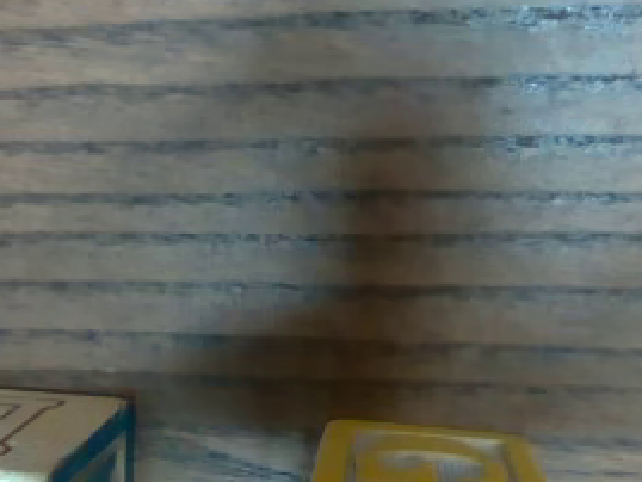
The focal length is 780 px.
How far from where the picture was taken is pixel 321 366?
116mm

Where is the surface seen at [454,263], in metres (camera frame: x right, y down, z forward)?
(0.020, 0.003, 0.112)

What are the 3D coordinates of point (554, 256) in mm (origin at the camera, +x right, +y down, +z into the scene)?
(34, 2, 111)

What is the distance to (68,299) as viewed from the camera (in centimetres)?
11.9

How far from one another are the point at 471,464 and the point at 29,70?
82mm

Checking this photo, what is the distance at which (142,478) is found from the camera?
0.395 ft

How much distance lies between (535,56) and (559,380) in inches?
1.86

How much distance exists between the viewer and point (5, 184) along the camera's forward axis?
0.387 ft

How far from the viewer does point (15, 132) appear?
4.61 inches

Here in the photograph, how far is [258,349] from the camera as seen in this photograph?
116mm

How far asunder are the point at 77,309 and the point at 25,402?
0.01 metres

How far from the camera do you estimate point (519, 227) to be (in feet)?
0.36

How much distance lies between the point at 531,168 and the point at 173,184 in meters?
0.05

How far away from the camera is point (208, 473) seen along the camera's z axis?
0.12 m

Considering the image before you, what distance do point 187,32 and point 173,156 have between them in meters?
0.02

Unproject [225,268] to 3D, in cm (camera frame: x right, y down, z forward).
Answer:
(-1.4, 0.4, 11.6)

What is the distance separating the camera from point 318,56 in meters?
0.11
